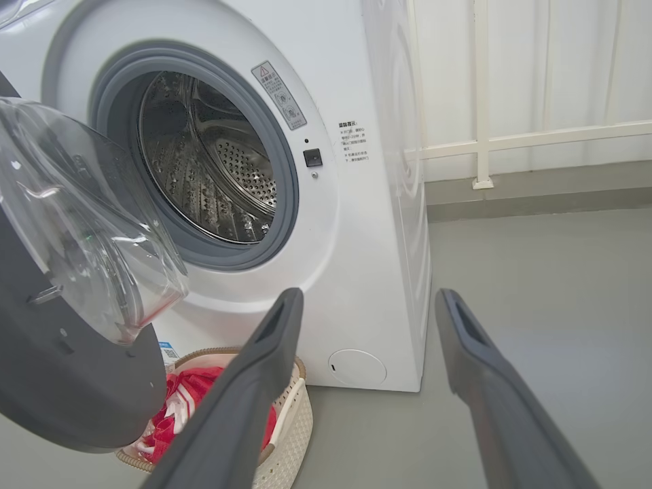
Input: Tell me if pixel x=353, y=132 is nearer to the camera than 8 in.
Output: no
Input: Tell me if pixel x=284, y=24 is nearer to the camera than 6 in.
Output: no
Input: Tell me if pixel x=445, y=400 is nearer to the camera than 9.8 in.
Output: no
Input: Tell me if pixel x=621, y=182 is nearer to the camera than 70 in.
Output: yes
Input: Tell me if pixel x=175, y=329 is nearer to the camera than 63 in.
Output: yes
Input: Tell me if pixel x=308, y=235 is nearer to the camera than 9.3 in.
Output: no
